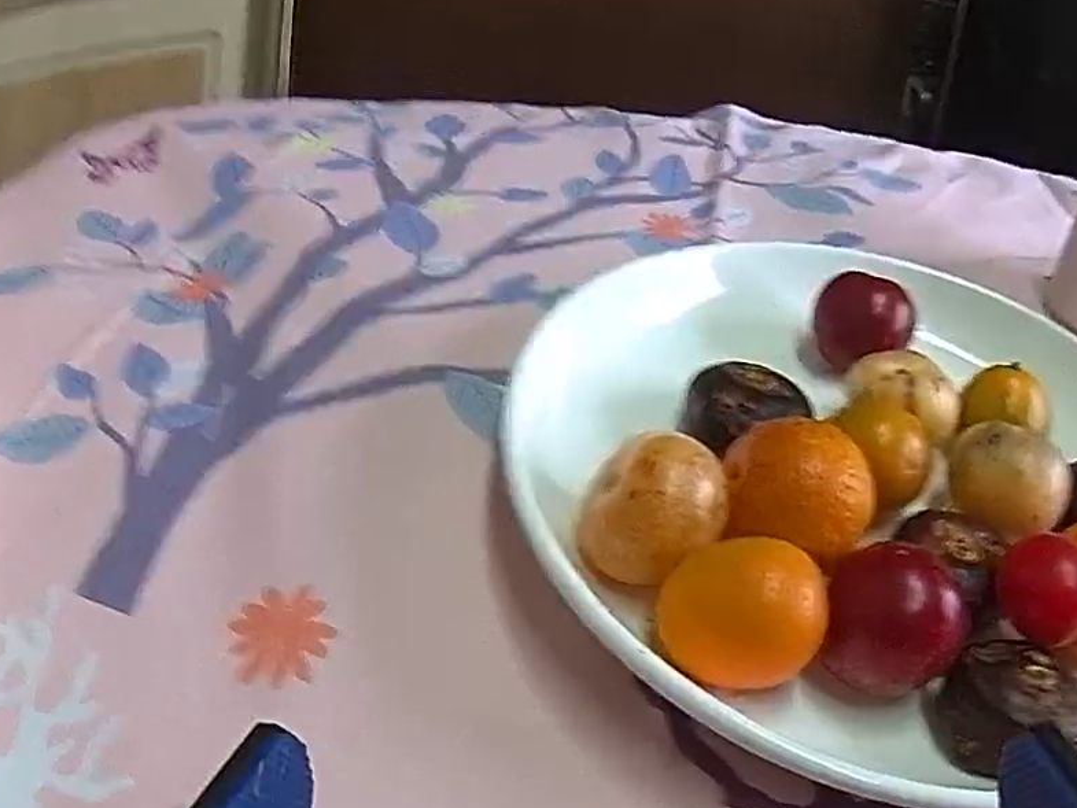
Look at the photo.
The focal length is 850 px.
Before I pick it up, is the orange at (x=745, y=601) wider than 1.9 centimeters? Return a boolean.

True

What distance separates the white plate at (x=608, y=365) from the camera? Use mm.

Approximately 289 millimeters.

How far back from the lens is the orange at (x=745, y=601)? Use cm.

Approximately 18.9 centimeters.

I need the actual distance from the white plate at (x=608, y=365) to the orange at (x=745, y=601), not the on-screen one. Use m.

Approximately 0.127 meters.

